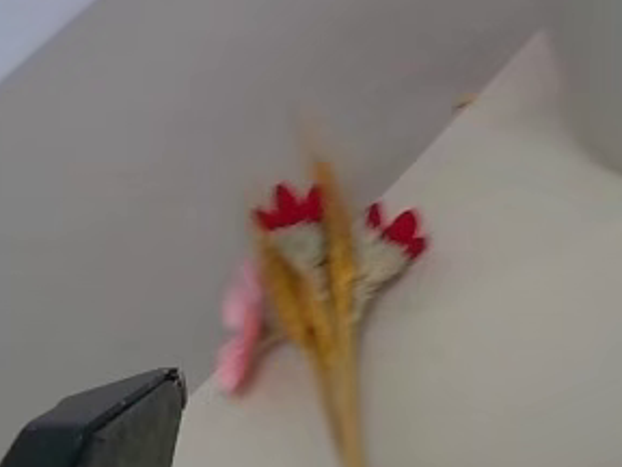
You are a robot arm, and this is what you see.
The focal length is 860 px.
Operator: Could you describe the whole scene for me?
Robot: A blurry, tilted view shows a small bunch of golden stalks with red-tipped, pale pieces and something pink beside them. They are on or against a plain whitish surface with a grey area behind. A dark, blocky part pokes in at the lower left, and a pale rounded shape sits at the upper right.
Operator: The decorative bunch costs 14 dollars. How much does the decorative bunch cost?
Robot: 14 dollars
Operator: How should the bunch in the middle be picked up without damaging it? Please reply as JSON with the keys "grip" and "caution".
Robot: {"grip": "Hold it gently around the lower stems", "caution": "Avoid squeezing the tops, which look delicate"}
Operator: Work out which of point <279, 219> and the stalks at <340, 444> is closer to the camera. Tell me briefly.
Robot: It looks like the stalks at <340, 444> is nearer.
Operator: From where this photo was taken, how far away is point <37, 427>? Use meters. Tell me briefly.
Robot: It's 0.079 meters away.
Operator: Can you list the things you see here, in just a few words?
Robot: Dried-looking stalks, red-tipped pieces, something pink, a dark gripper part
